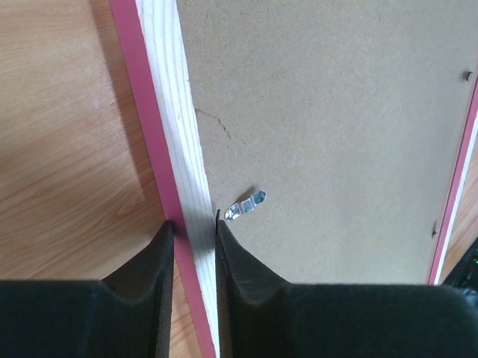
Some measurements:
- distance, fingertips to the small shiny clip: 0.032m.
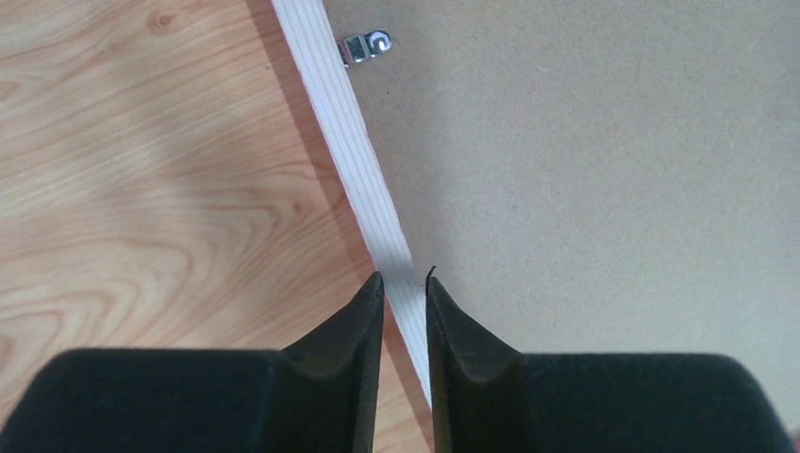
- distance, fingertips to the small metal clip: 0.083m.
